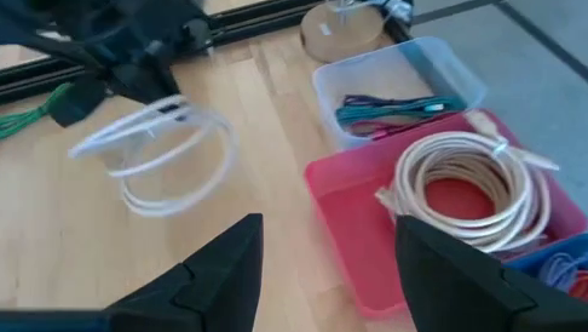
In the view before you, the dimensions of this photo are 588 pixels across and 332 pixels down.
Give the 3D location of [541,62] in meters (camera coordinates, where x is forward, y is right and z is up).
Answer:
(1.808, 1.155, 0.483)

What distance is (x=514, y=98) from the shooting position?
1692 mm

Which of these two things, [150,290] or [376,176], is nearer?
[150,290]

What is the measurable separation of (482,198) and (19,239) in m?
0.60

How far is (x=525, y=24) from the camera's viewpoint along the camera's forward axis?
6.469ft

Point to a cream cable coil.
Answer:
(467, 184)

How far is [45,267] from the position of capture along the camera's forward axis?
48.8cm

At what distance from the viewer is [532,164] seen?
41.6 centimetres

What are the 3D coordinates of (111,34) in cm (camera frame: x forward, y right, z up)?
(35.6, -16.6, 12.0)

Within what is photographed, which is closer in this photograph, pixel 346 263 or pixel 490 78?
pixel 346 263

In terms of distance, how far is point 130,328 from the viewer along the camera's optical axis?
0.122ft

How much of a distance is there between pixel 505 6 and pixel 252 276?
8.031 feet

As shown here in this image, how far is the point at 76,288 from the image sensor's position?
0.47 meters

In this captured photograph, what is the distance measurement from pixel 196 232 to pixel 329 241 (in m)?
0.17

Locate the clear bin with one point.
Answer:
[443, 69]

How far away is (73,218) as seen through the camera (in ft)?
1.73

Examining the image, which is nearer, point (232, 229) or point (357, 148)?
point (232, 229)

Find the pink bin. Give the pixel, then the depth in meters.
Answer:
(358, 239), 0.476 meters

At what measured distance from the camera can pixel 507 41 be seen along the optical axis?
75.23 inches

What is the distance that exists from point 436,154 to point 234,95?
1.097ft
